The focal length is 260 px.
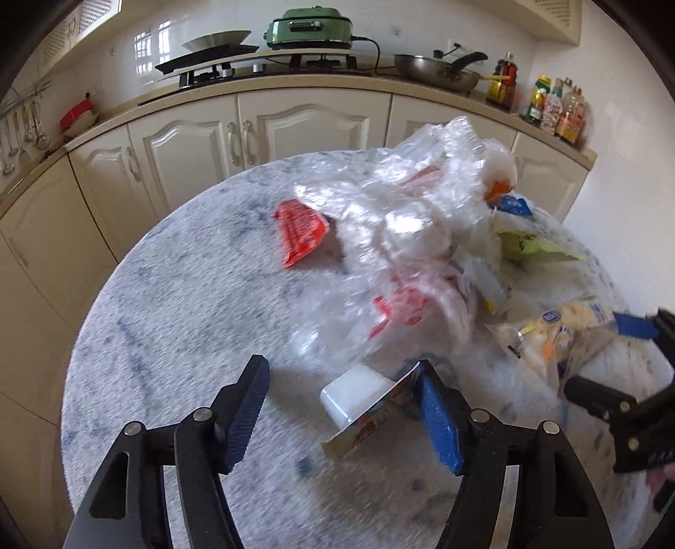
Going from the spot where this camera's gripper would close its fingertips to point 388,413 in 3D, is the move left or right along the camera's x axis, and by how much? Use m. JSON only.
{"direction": "right", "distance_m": 0.023}

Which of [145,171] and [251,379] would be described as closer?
[251,379]

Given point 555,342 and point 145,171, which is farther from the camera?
point 145,171

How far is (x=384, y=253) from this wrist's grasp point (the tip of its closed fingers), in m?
0.061

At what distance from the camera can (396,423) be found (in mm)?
113

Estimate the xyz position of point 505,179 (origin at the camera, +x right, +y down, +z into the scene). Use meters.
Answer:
(0.115, -0.080, 0.143)

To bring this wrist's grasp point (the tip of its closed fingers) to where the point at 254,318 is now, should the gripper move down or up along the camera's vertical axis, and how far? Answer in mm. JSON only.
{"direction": "up", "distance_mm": 22}

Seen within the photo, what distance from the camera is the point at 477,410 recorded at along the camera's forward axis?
0.075 meters

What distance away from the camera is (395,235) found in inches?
4.92

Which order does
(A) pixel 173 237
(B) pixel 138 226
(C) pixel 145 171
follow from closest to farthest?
(A) pixel 173 237 < (C) pixel 145 171 < (B) pixel 138 226

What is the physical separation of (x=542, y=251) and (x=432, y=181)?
10.5 centimetres

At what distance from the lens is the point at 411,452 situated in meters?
0.103

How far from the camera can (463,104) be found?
0.503m

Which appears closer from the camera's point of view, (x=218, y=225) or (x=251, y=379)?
(x=251, y=379)

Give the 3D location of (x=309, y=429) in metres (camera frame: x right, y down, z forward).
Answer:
(-0.013, 0.060, 0.109)

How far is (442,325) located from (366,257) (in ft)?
0.176

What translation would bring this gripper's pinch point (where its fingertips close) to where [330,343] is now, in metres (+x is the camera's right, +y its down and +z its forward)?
(-0.003, -0.010, 0.006)

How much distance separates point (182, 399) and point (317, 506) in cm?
8.3

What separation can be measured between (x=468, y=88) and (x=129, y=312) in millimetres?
1031

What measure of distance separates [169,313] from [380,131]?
0.669 meters

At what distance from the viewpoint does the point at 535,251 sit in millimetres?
159

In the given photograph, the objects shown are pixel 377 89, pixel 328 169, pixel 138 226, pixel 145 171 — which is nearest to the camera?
pixel 328 169

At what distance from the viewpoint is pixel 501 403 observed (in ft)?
0.384

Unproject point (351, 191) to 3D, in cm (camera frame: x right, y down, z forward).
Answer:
(0.8, -5.9, 14.1)

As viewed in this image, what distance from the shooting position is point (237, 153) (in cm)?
63.8

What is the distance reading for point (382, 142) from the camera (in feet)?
2.044

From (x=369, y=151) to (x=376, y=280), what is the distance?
0.822 feet
